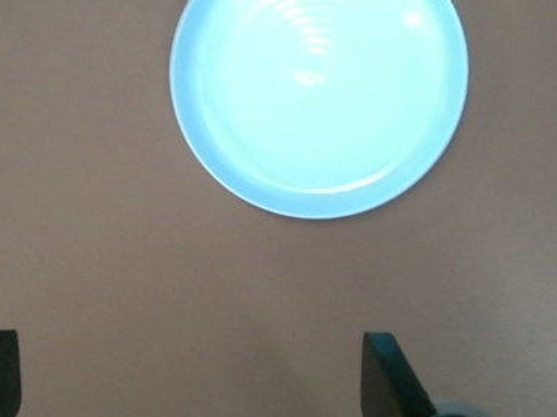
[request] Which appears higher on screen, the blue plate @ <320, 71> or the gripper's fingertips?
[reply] the blue plate @ <320, 71>
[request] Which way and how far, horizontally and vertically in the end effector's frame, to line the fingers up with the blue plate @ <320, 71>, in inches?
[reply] 2.8 in to the right, 3.6 in up
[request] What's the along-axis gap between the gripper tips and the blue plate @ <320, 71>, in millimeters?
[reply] 225 mm
